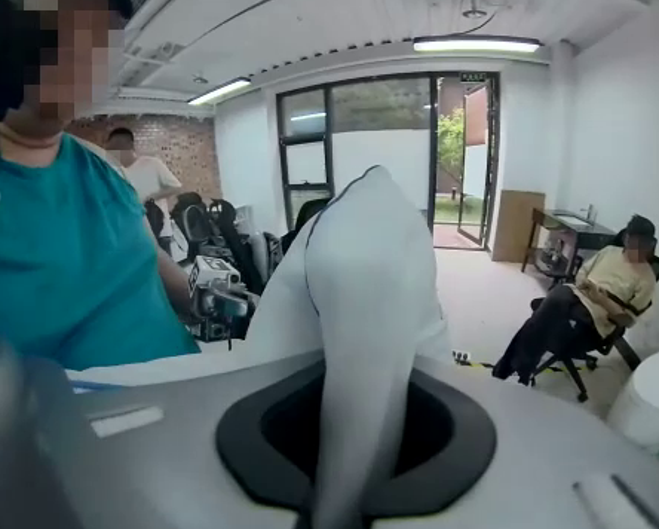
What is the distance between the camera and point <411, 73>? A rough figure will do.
2.4 metres, roughly.

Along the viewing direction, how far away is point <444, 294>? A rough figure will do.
About 2.1 metres from the camera.

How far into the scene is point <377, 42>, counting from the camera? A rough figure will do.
Somewhere near 2.0 metres.

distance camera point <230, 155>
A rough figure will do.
3.9 metres.

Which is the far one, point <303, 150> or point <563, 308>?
Point <303, 150>, by depth.

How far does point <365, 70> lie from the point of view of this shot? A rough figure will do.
Maybe 2.5 metres.

